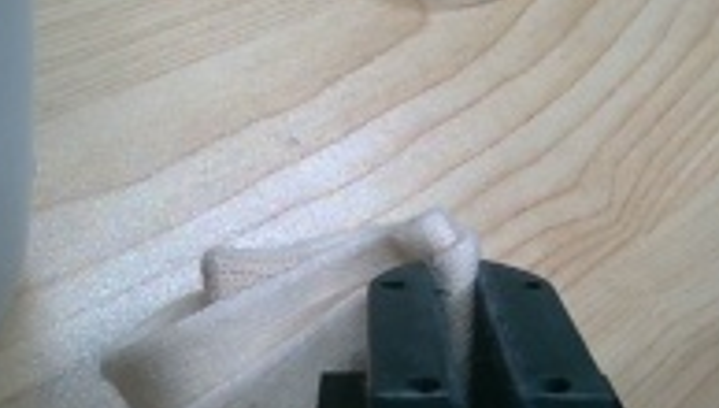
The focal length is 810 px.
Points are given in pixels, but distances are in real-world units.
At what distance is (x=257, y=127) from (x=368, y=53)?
0.121 ft

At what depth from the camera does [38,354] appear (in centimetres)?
12.6

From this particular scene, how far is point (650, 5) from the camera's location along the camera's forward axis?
0.24 meters

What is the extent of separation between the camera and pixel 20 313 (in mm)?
129

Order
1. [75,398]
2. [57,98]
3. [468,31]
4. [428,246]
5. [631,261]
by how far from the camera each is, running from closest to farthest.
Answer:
[428,246] → [75,398] → [57,98] → [631,261] → [468,31]

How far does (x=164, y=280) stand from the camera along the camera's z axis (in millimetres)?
140

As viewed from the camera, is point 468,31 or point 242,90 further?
point 468,31

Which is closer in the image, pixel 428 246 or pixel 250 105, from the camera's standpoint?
pixel 428 246

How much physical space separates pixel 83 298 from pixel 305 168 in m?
0.05

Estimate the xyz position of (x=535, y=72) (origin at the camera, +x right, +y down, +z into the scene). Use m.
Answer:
(0.044, -0.032, 0.203)

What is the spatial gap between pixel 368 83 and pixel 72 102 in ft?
0.21

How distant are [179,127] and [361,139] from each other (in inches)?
1.48

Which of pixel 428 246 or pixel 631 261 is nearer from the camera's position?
pixel 428 246

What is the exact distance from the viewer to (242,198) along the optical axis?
0.508 ft

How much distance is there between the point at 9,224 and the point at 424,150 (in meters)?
0.10

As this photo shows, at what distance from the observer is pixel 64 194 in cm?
14.3

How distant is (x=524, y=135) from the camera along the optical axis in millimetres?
189

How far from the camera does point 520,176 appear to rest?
0.18m

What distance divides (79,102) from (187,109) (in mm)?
20

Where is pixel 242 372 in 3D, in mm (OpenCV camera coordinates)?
(-15, 22, 103)

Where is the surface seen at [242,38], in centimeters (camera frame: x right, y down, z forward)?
(-2.5, -3.5, 17.9)

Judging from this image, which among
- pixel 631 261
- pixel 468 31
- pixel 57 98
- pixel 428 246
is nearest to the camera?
pixel 428 246

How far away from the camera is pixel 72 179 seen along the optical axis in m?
0.15
